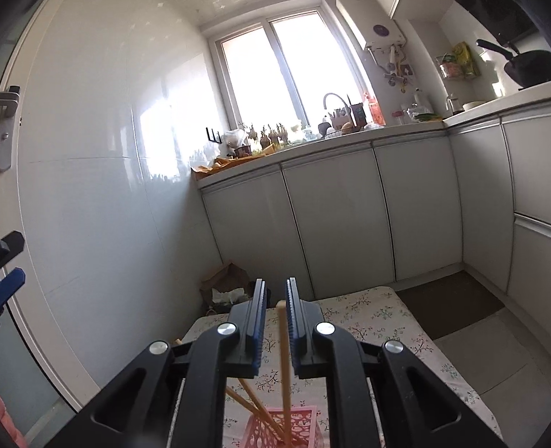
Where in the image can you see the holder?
(281, 440)

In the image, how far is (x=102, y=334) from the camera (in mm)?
361

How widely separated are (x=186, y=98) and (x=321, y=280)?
1.17m

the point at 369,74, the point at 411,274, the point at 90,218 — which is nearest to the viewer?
the point at 90,218

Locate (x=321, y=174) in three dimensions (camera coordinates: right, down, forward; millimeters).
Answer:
(186, -200, 872)

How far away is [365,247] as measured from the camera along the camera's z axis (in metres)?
0.89

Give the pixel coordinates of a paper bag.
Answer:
(225, 285)

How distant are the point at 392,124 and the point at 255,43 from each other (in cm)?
128.1

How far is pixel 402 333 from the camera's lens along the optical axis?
34.2 centimetres

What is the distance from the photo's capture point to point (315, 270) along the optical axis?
3.141ft

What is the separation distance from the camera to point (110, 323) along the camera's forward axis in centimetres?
39.8

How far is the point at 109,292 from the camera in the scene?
0.43m

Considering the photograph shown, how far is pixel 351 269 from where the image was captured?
925mm

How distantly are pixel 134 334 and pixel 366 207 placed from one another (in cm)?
93.5

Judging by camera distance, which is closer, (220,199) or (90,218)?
(90,218)

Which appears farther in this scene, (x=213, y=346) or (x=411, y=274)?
(x=411, y=274)

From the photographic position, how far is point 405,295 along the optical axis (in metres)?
0.88

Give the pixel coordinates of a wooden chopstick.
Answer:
[285, 360]

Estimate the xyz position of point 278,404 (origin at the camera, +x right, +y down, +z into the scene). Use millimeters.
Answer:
(5, 291, 272)

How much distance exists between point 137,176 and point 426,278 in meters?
1.29

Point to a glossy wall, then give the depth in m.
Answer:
[100,208], 0.456 m
